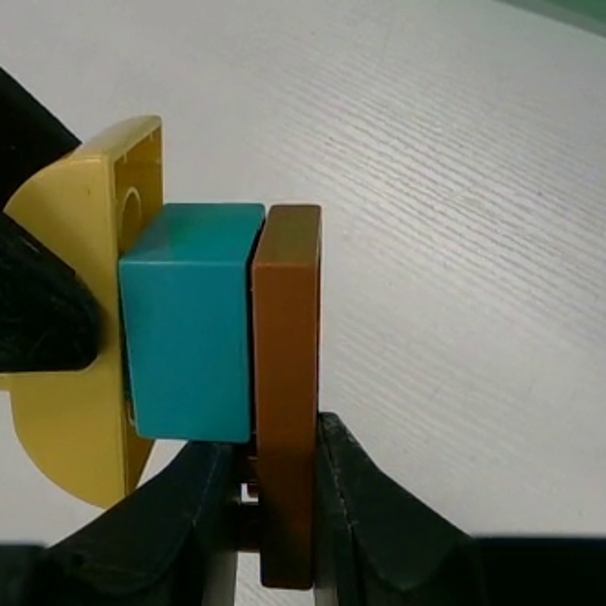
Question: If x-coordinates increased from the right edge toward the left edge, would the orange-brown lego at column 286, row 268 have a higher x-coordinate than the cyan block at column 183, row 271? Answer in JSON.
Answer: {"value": "no"}

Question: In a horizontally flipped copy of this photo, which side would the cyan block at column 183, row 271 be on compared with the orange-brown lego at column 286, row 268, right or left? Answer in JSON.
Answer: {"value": "right"}

